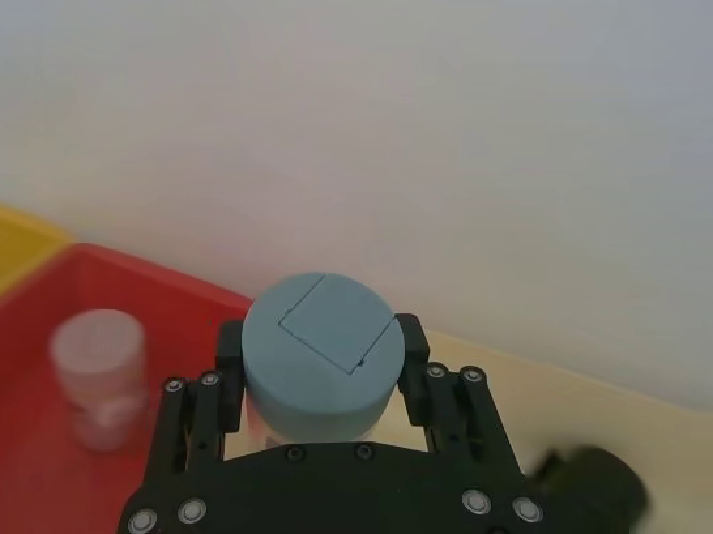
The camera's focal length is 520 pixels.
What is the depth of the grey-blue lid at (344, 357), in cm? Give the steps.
True size ~ 4.7 cm
Edge pixels: (243, 357), (404, 357)
Apparent size = 404 - 243 = 161 px
Depth = focal length * true size / apparent size = 520 * 4.7 / 161 = 15.2 cm
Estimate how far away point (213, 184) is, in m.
0.43
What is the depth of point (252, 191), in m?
0.42
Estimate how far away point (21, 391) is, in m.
0.35
